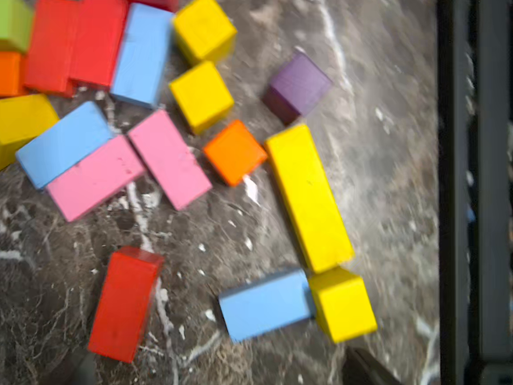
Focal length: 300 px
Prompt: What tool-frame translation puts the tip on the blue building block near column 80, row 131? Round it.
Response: left by 0.09 meters, up by 0.03 meters, forward by 0.13 meters

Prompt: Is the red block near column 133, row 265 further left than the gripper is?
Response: yep

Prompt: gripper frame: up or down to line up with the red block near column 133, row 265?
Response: down

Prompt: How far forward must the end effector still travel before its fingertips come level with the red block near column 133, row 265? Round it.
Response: 0.08 meters

